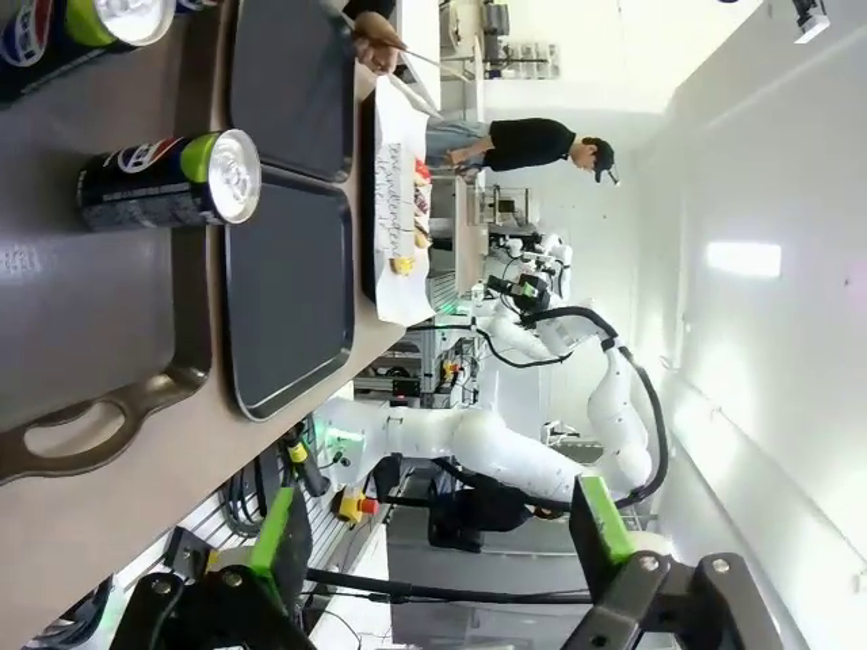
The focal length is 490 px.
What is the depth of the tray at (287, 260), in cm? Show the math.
Physical span ≈ 26.9 cm
Opposite edges: (285, 172), (291, 400)
Span in pixels = √((291 - 285)² + (400 - 172)²) = 228 px
Distance = focal length · physical span / span in pixels = 490 · 26.9 / 228 = 57.8 cm
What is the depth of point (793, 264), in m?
2.279
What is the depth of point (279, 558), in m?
0.107
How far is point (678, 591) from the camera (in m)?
0.092
